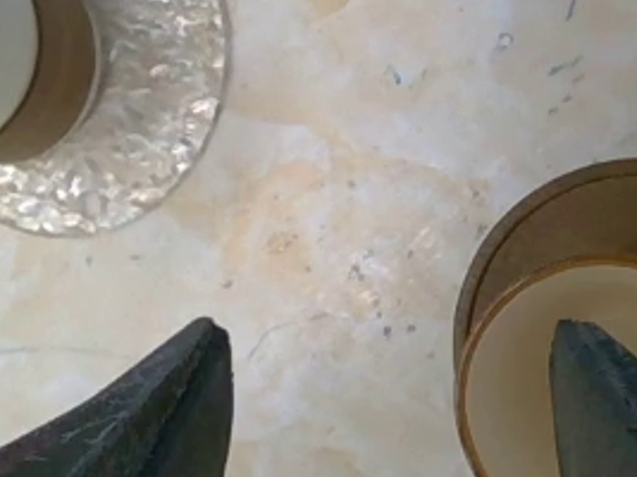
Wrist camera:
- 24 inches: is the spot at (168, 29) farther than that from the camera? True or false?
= false
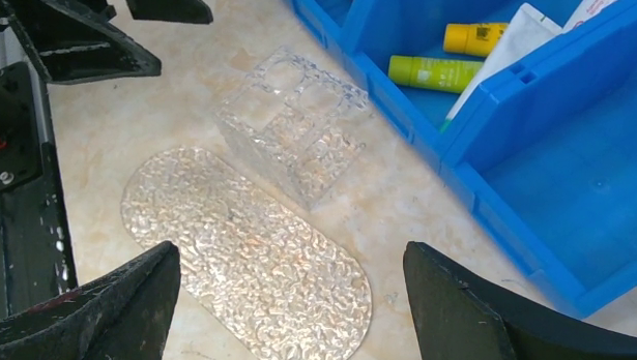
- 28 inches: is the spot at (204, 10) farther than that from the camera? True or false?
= false
